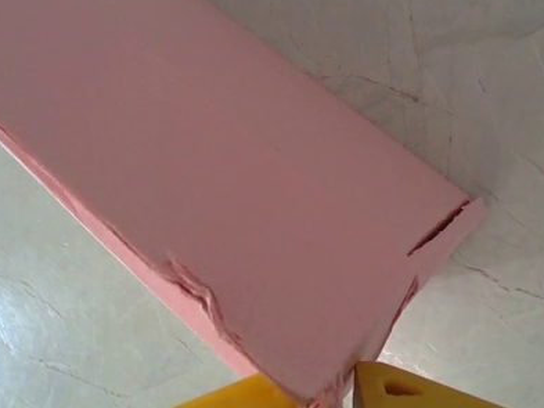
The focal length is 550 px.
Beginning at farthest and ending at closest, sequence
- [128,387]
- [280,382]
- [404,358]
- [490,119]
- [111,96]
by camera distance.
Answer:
[128,387] → [404,358] → [490,119] → [111,96] → [280,382]

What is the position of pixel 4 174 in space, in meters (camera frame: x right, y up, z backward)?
(-0.136, 0.015, -0.289)

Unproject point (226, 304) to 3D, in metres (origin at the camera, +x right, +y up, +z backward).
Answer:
(-0.006, -0.014, -0.074)

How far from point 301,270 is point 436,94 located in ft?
0.408

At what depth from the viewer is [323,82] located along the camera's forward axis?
0.672ft

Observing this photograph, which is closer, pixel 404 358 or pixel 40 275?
pixel 404 358

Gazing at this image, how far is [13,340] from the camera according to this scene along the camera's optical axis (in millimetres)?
304

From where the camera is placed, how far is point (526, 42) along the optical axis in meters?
0.171

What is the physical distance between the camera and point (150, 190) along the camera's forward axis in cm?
8.6

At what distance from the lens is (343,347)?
0.078 metres

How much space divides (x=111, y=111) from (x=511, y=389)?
168 millimetres

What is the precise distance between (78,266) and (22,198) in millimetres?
47

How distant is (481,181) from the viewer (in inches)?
7.25

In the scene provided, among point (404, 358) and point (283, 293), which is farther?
point (404, 358)

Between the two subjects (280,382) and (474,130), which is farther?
(474,130)

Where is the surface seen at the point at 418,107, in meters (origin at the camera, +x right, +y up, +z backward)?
(0.053, 0.035, -0.190)

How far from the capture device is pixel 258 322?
0.074 metres

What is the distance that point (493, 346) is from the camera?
190 mm

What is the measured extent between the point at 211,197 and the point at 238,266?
15 mm

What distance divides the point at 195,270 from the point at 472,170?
0.136m

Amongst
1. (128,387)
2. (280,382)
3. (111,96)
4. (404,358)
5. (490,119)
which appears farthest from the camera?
(128,387)

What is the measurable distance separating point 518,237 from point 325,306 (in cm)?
12.5

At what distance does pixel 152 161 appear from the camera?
0.092 metres
